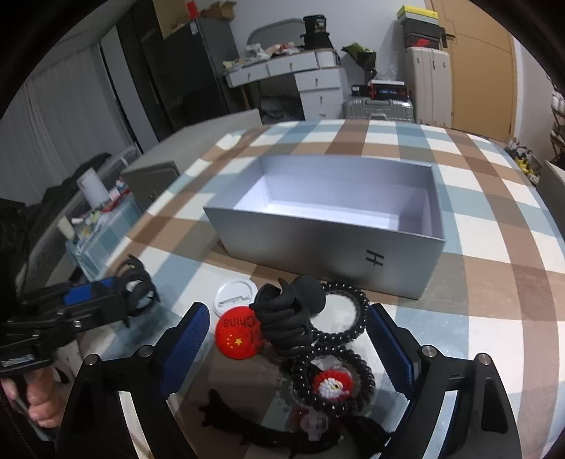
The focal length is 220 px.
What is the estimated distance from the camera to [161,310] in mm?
186

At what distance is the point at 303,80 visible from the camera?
1.281 metres

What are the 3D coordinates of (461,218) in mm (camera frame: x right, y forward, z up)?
(190, 183, 30)

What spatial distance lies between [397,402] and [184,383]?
0.153m

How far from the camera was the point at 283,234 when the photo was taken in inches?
6.08

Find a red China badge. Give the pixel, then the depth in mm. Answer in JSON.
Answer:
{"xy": [240, 335], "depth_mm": 147}

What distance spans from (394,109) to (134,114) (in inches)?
118.33

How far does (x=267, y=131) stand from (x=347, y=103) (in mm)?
981

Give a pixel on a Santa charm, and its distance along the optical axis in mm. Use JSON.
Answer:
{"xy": [332, 385], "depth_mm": 97}

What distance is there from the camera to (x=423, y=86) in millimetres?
946

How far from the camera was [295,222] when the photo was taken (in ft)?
0.463

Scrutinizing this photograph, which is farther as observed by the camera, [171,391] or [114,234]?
[114,234]

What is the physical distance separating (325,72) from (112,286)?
1713 millimetres

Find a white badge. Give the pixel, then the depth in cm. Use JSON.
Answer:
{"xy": [235, 293], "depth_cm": 18.2}

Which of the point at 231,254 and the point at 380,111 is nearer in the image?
the point at 231,254

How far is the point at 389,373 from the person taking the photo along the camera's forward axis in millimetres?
73

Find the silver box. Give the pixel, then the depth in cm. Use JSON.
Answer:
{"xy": [325, 226], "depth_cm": 13.3}

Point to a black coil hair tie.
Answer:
(339, 311)

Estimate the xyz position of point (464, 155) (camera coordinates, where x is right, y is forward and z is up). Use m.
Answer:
(0.316, 0.271, 0.161)

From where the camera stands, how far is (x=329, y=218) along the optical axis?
0.223m

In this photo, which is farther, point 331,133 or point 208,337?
point 331,133

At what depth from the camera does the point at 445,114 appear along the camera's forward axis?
101.9cm
